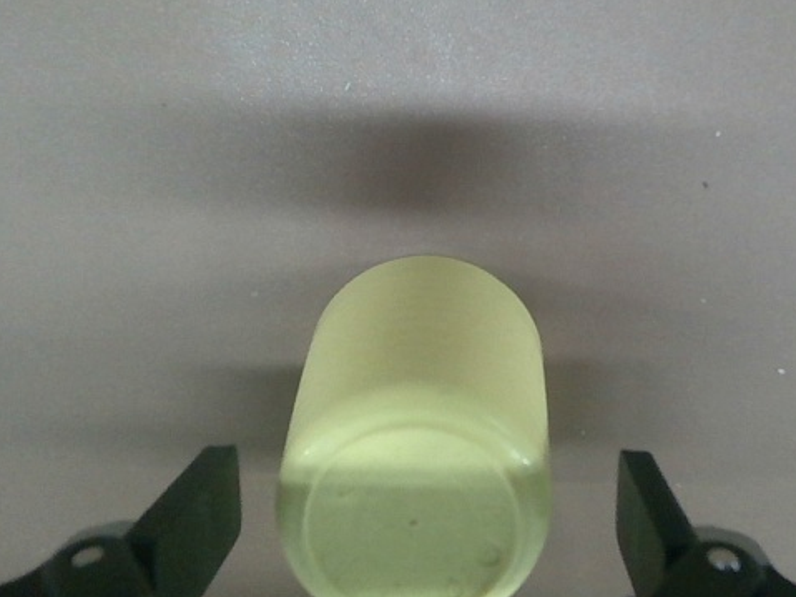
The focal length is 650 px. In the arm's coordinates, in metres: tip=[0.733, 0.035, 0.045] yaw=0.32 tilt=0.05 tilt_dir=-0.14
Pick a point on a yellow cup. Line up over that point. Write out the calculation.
Yellow cup: at (416, 483)
Going straight down, the gripper lands at: (435, 466)
Offset right in the image ≈ -0.003 m
Offset up in the image ≈ 0.015 m, after correcting for the viewing angle (in raw pixels, the point is below the landing spot)
Image right, in the arm's axes = (cos(yaw), sin(yaw)) = (cos(0.32), sin(0.32)) = (0.949, 0.315)
Image up, in the arm's axes = (-sin(yaw), cos(yaw)) = (-0.315, 0.949)
Move = offset right × image right + offset up × image up = -0.003 × (0.949, 0.315) + 0.015 × (-0.315, 0.949) = (-0.008, 0.013) m
Goal = tip + move = (0.733, 0.035) + (-0.008, 0.013) = (0.725, 0.048) m
Distance to move = √((-0.008)² + 0.013²) = 0.015 m
Lined up before the move (within 0.02 m)? 0.015 < 0.02, so yes
